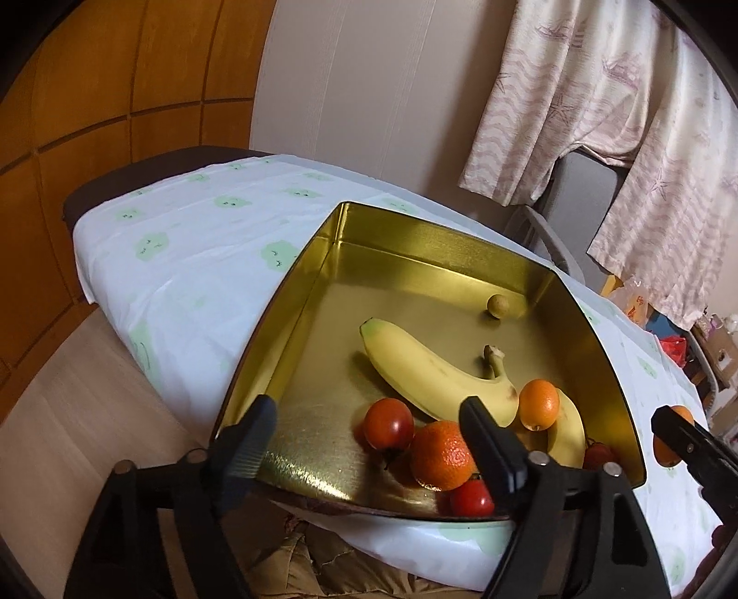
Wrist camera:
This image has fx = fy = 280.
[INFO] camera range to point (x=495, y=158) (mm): 874
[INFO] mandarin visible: Yep
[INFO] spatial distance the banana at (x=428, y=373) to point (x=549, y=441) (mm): 114
